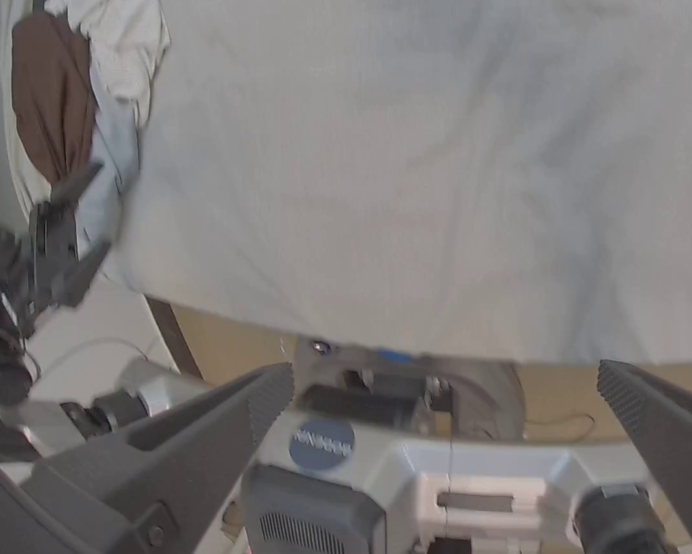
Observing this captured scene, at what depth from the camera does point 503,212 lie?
27.4 centimetres

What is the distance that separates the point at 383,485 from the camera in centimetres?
35.1

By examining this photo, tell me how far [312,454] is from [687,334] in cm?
45.6

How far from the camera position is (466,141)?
25.5 cm

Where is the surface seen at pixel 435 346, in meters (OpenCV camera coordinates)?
(0.102, 0.085, 0.393)

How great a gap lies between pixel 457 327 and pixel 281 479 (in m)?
0.26

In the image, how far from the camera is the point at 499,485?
0.35 metres

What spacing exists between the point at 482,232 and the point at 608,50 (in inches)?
7.70

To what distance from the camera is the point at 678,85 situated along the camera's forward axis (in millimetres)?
147

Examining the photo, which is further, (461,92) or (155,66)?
(155,66)

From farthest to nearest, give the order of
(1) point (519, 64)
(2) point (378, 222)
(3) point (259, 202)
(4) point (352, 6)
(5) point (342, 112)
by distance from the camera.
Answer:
(3) point (259, 202) > (2) point (378, 222) > (5) point (342, 112) > (4) point (352, 6) > (1) point (519, 64)

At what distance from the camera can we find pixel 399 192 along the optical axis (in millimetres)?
307

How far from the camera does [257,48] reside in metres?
0.29

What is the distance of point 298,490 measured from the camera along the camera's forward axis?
1.154 ft

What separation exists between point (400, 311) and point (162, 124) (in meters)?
0.37

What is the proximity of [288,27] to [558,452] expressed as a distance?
1.695ft

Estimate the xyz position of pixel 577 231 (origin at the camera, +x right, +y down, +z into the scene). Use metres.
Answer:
(0.207, -0.035, 0.253)

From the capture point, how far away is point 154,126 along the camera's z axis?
390 millimetres

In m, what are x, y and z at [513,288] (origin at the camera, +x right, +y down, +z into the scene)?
(0.166, 0.017, 0.312)

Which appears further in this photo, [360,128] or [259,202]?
[259,202]

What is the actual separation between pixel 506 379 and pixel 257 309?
1.621ft

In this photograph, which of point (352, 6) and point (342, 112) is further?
point (342, 112)

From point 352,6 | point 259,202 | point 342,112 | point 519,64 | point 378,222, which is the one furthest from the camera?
point 259,202
